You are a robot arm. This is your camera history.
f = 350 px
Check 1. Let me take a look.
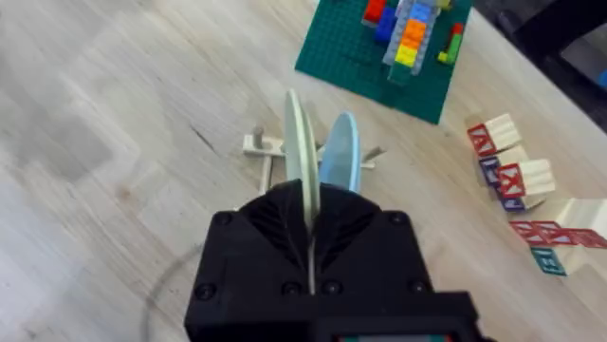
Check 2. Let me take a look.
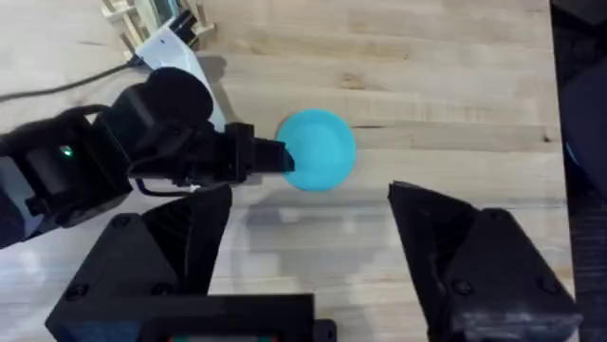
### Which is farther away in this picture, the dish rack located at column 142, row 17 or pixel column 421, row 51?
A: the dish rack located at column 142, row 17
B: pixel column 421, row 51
B

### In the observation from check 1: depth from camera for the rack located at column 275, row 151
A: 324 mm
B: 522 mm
A

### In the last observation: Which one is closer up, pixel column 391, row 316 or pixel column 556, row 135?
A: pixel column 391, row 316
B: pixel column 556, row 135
A

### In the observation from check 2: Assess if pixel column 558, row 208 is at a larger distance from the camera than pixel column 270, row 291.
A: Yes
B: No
A

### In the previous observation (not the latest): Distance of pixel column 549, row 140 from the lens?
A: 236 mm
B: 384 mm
B

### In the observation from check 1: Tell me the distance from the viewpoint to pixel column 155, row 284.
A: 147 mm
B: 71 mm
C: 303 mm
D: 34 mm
C

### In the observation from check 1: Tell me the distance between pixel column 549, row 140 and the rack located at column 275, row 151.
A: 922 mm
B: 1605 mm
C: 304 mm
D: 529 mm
C

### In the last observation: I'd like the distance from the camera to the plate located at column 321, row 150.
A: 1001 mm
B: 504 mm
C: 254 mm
B

